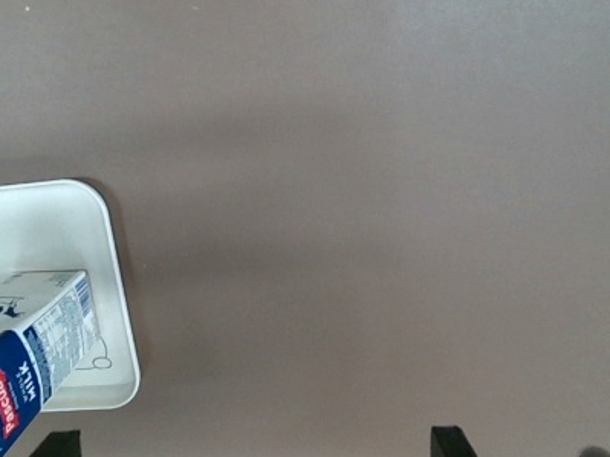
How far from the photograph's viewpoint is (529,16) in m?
0.441

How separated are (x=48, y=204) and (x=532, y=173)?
1.331 feet

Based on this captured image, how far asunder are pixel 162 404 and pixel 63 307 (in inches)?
5.76

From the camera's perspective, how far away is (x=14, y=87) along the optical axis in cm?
48.6

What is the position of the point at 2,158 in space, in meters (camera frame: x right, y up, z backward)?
(-0.262, 0.061, -0.504)

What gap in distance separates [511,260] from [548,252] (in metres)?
0.030

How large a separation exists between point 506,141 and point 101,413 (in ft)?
1.457

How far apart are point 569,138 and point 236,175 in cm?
26.7

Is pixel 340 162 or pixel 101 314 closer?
pixel 340 162

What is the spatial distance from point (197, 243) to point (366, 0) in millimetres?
241

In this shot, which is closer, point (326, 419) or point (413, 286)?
point (413, 286)

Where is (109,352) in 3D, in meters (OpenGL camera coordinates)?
(-0.181, -0.114, -0.544)

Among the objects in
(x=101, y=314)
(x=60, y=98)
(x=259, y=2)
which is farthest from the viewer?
(x=101, y=314)

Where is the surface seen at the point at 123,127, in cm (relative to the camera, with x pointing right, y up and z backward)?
(-15.1, 8.4, -48.8)

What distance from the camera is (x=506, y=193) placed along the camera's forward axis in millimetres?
478

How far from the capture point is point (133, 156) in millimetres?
494

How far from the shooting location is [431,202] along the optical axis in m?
0.485

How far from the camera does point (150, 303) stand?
530 mm

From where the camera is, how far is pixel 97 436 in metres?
0.575

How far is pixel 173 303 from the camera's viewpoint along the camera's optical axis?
52.8 cm

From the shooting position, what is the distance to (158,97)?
0.479m

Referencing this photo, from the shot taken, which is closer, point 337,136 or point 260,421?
point 337,136

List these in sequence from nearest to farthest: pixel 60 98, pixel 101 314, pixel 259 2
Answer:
1. pixel 259 2
2. pixel 60 98
3. pixel 101 314
